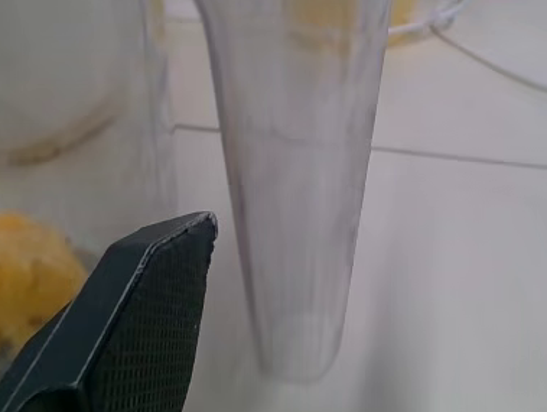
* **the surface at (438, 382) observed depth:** 0.187 m
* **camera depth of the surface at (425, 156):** 0.274 m
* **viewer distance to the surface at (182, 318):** 0.083 m
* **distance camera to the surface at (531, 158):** 0.274 m
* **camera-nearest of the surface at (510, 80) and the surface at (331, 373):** The surface at (331, 373)
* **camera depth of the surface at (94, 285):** 0.071 m
